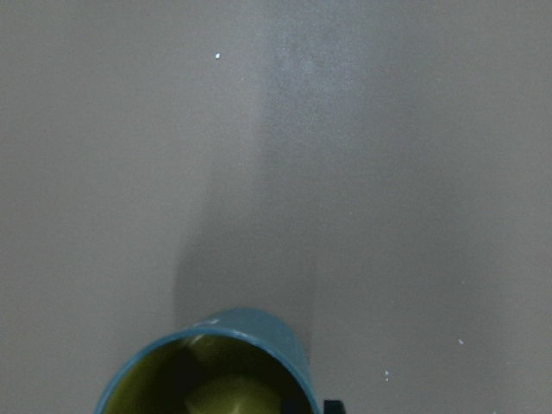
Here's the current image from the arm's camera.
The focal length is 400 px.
- 3D distance between the surface at x=162, y=116 and the surface at x=345, y=265: 149 millimeters
- camera depth of the surface at x=345, y=265: 242 millimeters
- the surface at x=397, y=62 distance from the surface at x=65, y=88: 216 millimeters
- dist the surface at x=90, y=140 to the surface at x=452, y=325: 251 millimeters
- the surface at x=397, y=62 observed depth: 257 millimeters
- sensor-to-surface at x=162, y=116 distance: 257 millimeters
- depth to the surface at x=200, y=170: 252 millimeters
- the surface at x=452, y=325 observed depth: 236 millimeters
